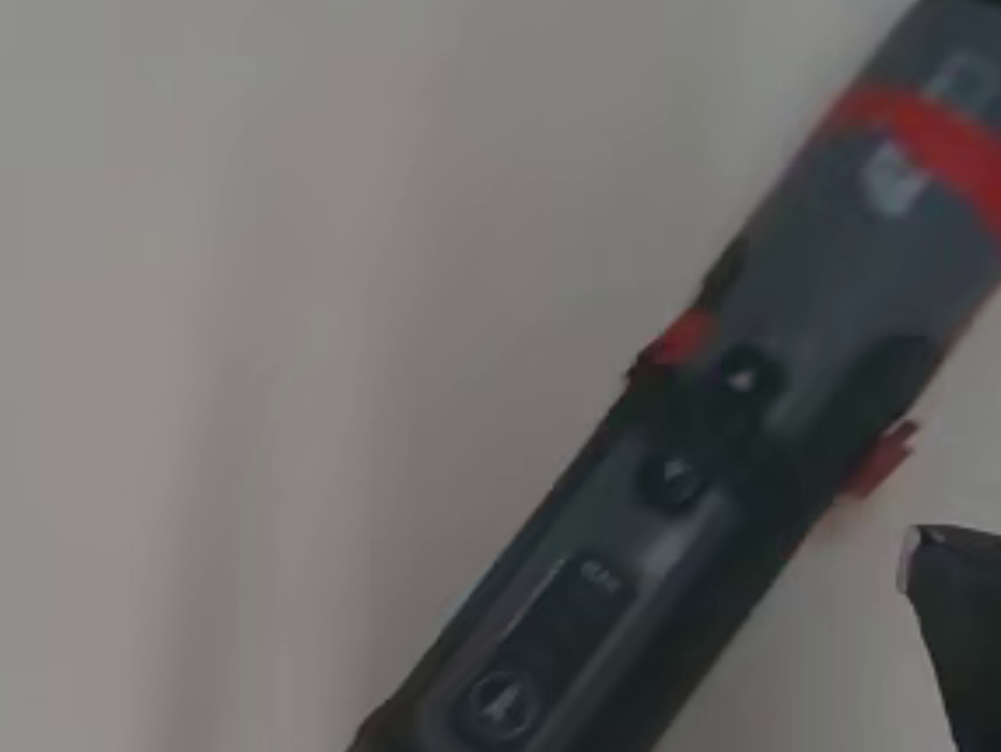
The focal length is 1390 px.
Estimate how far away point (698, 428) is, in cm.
17.4
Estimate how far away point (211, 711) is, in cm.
21.3
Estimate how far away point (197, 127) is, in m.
0.249
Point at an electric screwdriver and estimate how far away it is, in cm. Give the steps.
Position in the image: (915, 194)
Edge pixels: (687, 311), (874, 453)
Span in pixels = √((874 - 687)² + (453 - 311)²) = 235 px
Real span ≈ 3.0 cm
Depth = focal length × real span / span in pixels = 1390 × 3.0 / 235 = 17.7 cm
